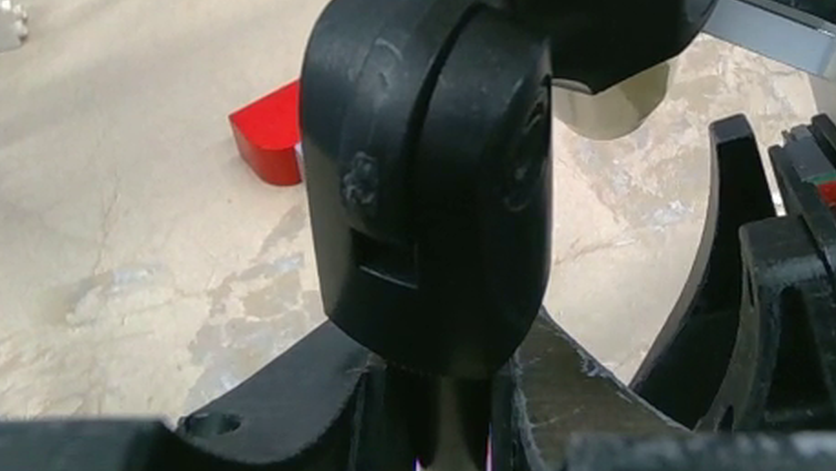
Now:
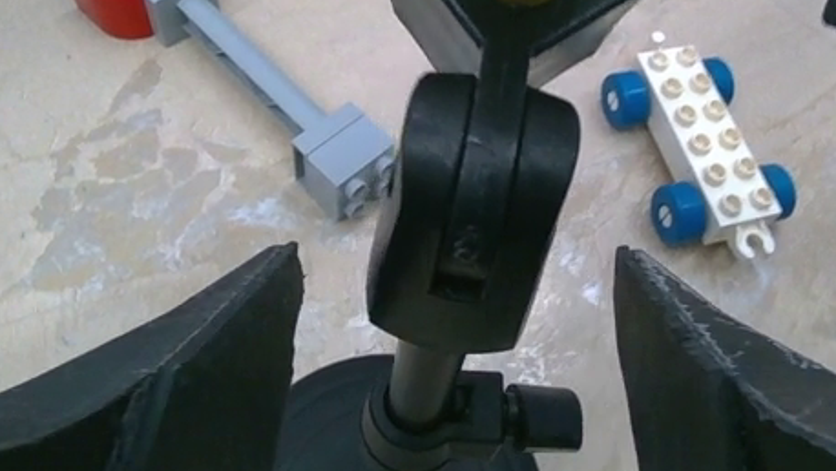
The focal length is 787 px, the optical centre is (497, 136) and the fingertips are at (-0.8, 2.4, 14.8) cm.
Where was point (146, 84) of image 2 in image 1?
[292, 229]
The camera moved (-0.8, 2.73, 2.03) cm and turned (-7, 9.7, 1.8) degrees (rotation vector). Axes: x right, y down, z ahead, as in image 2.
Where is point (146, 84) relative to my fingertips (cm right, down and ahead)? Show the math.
In image 1: (292, 229)
Lens distortion: small
Without the rotation = (292, 229) rotated by (7, -9.7, -1.8) degrees = (146, 144)
Disparity in y = 144 − 84 = 60 px
Pixels from centre = 144 − 136 = 8 px
Depth = (focal length × move down − pixels from centre × move ahead) ÷ disparity = (787 × 2.73 − 8 × 2.03) ÷ 60 = (2148.51 − 16.24) ÷ 60 = 2132.27 ÷ 60 = 35.5 cm
Right of the camera = (x − centre x) × depth ÷ focal length = (146 − 497) × 35.5 ÷ 787 = -15.8 cm
Down from the camera = (y − centre y) × depth ÷ focal length = (84 − 136) × 35.5 ÷ 787 = -2.3 cm
Offset = (right, down, depth) − fingertips = (-15.8, -2.3, 35.5) − (-0.8, 2.4, 14.8) = (-15.0, -4.7, 20.7) cm
If I closed now, would that point be between the fingertips? no
